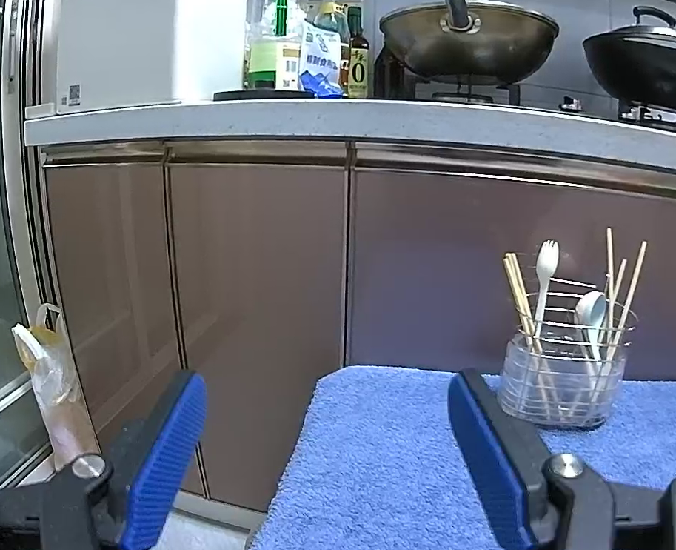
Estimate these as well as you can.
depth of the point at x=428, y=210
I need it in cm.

52.5 centimetres.

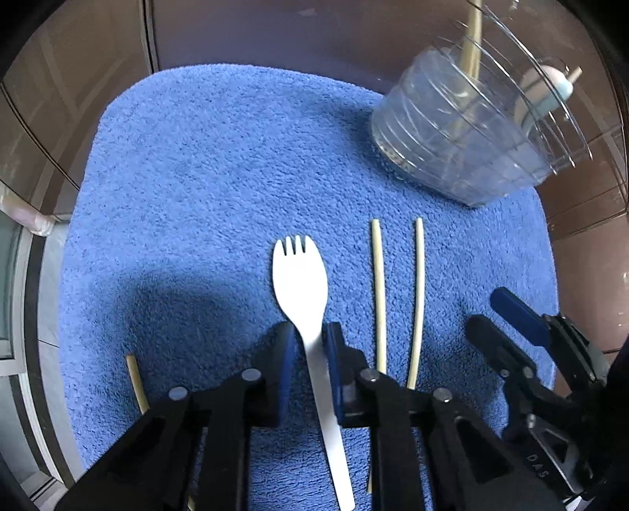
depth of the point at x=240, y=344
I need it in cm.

11.4 centimetres.

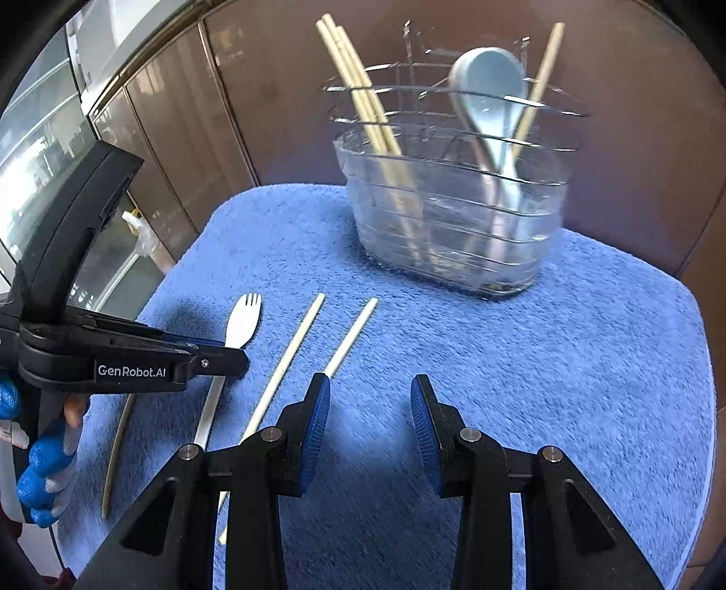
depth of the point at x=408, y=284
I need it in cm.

19.9 centimetres.

